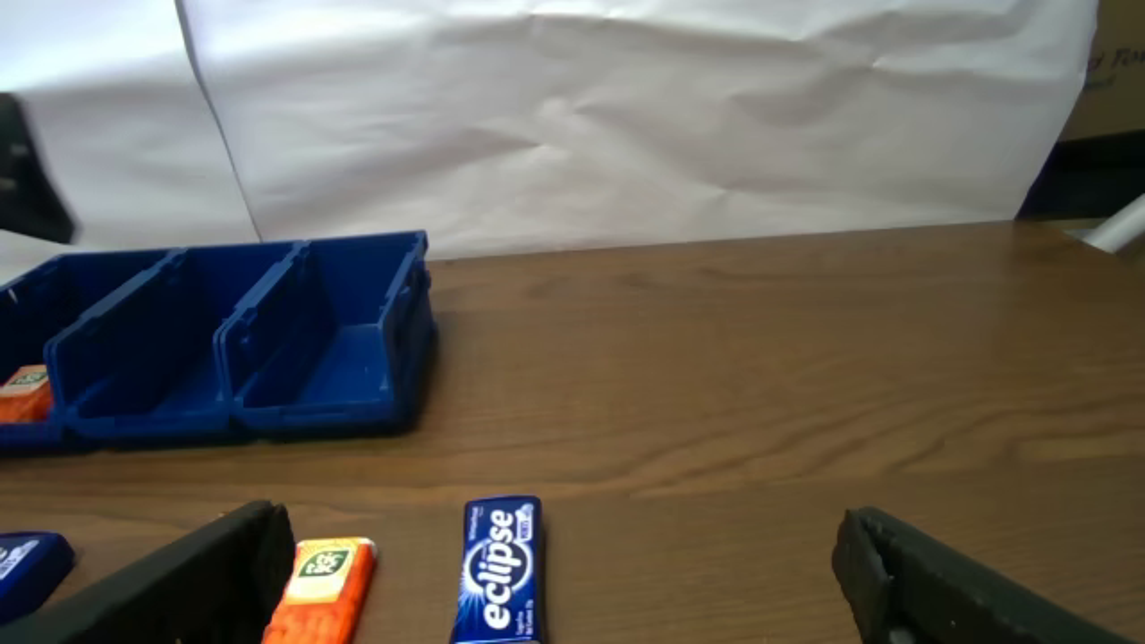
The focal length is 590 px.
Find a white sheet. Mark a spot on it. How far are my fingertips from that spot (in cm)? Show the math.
Where the fingertips would meet: at (571, 507), depth ≈ 9.9 cm
White sheet: at (625, 108), depth ≈ 54.4 cm
Ahead = object depth - fingertip depth = 54.4 - 9.9 = 44.5 cm
Right of the fingertips ≈ 5.2 cm
Down from the fingertips ≈ -23.5 cm
Distance = √(ahead² + right² + down²) = √(44.5² + 5.2² + (-23.5)²) = 50.6 cm
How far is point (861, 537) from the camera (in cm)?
9.3
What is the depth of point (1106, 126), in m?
0.611
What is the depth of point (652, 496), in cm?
32.4
